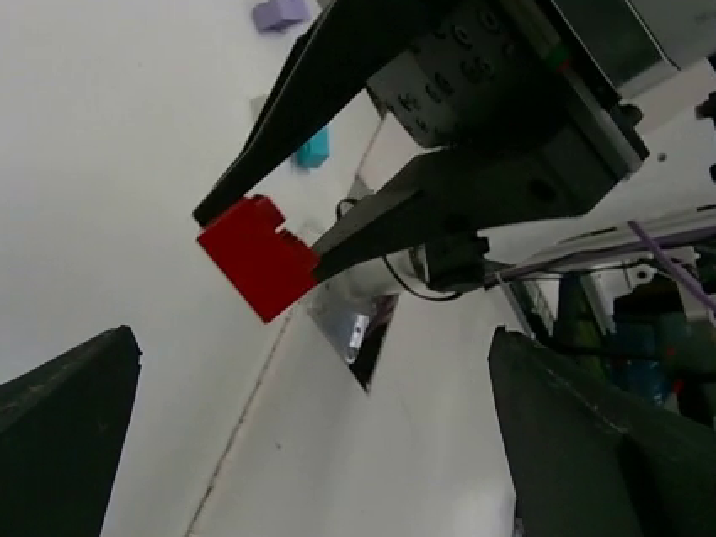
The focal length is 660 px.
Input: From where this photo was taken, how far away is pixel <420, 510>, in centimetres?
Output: 69.2 cm
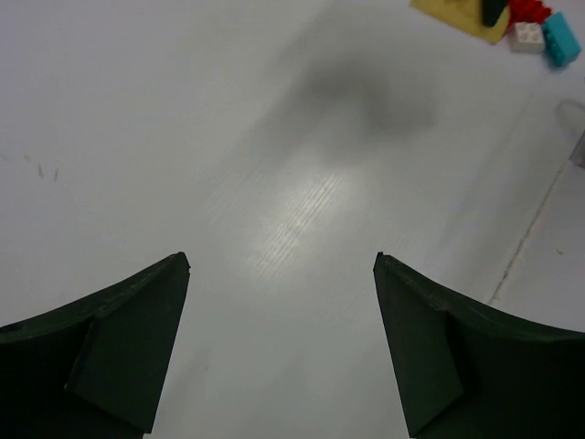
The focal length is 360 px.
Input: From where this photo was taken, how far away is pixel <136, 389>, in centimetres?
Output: 10.3 cm
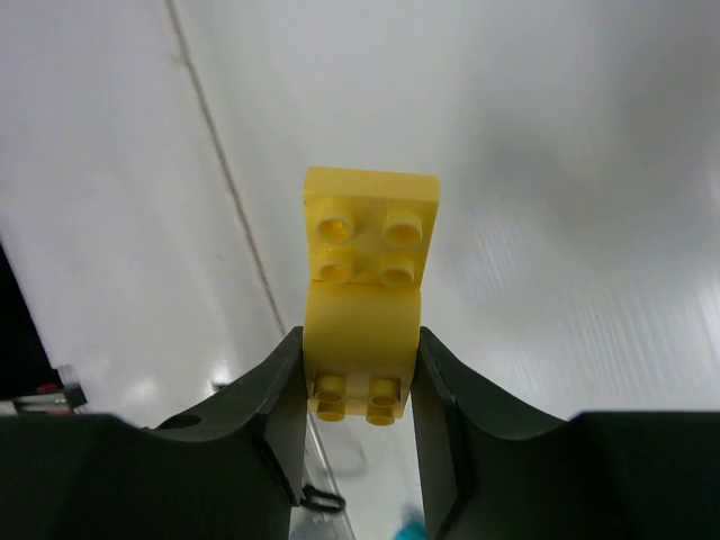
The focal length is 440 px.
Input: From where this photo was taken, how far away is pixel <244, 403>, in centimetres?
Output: 8.6 cm
